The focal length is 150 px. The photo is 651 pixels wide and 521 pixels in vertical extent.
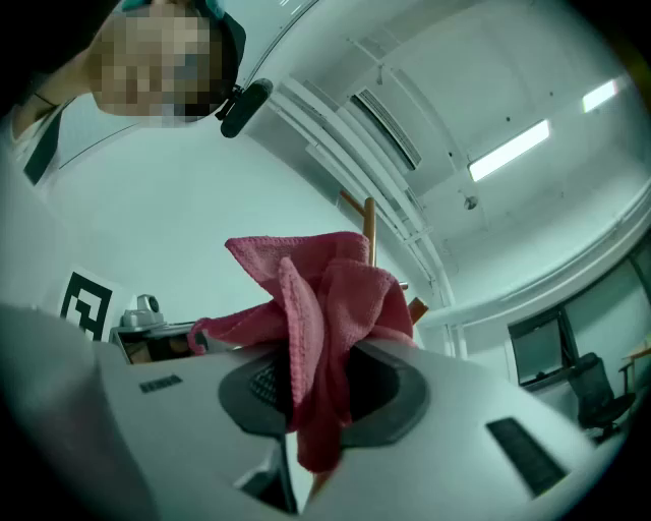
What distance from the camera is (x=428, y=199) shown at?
1.645 meters

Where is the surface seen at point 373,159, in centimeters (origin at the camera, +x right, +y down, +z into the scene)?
(40.7, -83.0, 110.9)

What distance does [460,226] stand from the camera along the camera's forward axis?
5.733 feet

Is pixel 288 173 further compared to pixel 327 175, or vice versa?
pixel 327 175

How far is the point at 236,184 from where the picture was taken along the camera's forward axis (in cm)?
78.6

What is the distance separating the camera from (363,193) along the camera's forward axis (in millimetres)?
1323

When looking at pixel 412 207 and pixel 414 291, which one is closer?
pixel 412 207

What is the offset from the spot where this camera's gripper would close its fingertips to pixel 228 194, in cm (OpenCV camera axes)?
(-52.6, -40.8, 62.1)

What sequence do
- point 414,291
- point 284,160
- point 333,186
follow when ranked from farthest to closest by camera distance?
point 414,291 → point 333,186 → point 284,160

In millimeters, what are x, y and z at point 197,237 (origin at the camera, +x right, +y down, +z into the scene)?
(-556, -94, 554)

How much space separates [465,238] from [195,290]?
294.5 centimetres

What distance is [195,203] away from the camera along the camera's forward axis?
1.939 feet

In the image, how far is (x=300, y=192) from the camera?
114.2 centimetres

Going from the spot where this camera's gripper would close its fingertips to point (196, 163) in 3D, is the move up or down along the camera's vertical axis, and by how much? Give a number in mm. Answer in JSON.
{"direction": "up", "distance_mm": 614}

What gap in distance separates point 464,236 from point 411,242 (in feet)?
3.871

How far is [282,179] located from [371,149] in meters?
0.780

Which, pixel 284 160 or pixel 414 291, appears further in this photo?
pixel 414 291

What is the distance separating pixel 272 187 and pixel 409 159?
116.8 cm

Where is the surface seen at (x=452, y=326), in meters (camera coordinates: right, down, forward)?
(1.580, 0.834, 1.485)

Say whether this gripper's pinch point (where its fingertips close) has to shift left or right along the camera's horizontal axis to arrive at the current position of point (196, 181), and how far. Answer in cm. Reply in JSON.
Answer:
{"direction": "left", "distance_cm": 67.7}

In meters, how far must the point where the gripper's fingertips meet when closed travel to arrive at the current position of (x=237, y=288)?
0.615

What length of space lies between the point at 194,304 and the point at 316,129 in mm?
1378

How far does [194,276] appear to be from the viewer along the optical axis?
496 millimetres

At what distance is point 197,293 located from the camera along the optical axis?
48.1 centimetres

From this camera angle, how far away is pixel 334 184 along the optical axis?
1589 mm

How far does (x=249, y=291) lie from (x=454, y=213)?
2.441 metres

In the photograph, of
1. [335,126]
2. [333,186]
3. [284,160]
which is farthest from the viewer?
[333,186]
